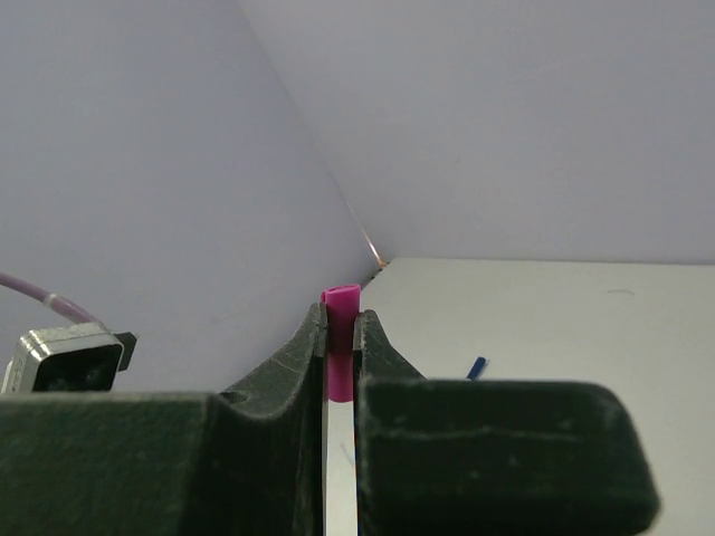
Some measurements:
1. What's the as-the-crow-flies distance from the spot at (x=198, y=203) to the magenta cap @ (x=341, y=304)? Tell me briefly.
Around 70.0 centimetres, point to point.
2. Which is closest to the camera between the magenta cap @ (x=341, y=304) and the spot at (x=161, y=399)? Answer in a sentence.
That's the spot at (x=161, y=399).
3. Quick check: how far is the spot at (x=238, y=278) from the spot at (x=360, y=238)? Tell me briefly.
Estimated: 31.6 centimetres.
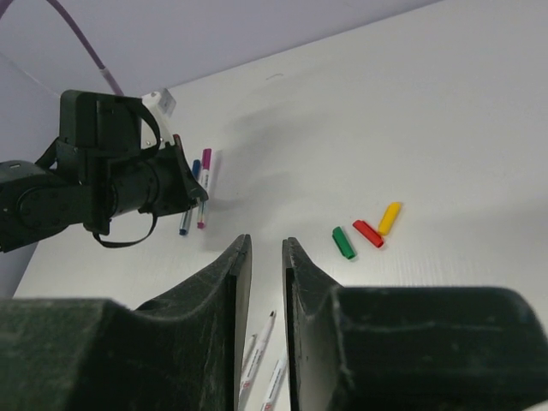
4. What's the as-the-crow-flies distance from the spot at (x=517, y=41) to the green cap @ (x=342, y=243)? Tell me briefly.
Around 36.7 centimetres, point to point.
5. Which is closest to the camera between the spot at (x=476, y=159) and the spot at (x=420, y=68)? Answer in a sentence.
That's the spot at (x=476, y=159).
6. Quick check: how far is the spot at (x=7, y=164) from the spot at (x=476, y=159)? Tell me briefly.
Estimated: 48.2 centimetres.
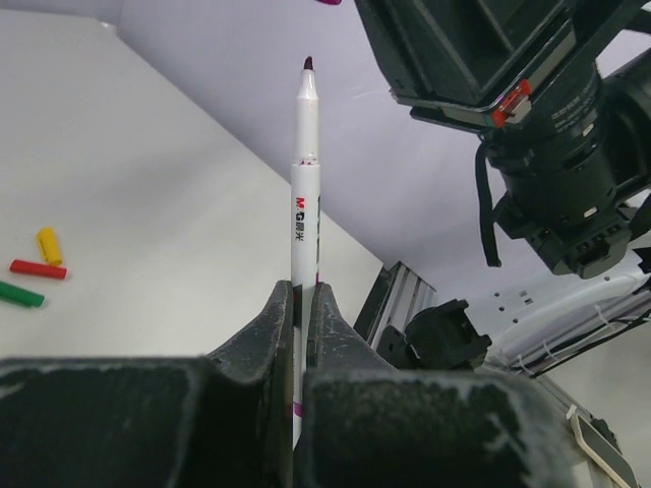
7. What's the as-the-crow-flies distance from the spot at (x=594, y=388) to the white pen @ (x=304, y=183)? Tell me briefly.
Around 96.0 centimetres, point to point.
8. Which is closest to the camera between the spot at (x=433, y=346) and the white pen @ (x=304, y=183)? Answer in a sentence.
That's the white pen @ (x=304, y=183).
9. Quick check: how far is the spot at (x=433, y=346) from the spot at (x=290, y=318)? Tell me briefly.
Estimated: 34.9 centimetres.
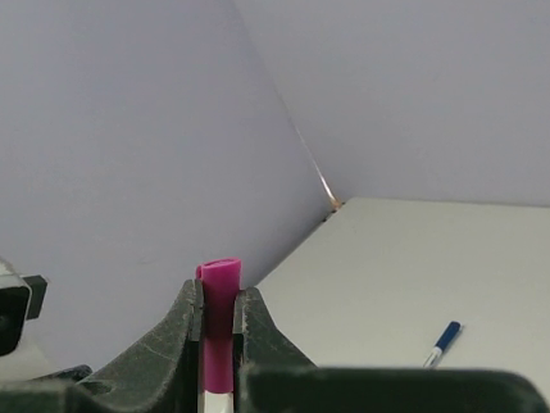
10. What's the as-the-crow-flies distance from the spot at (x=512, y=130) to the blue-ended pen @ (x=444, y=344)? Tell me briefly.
Around 30.4 centimetres, point to point.
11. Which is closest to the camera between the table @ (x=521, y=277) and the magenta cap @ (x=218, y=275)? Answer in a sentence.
That's the magenta cap.
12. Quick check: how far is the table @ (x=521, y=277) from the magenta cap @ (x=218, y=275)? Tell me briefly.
Estimated: 57.5 centimetres.
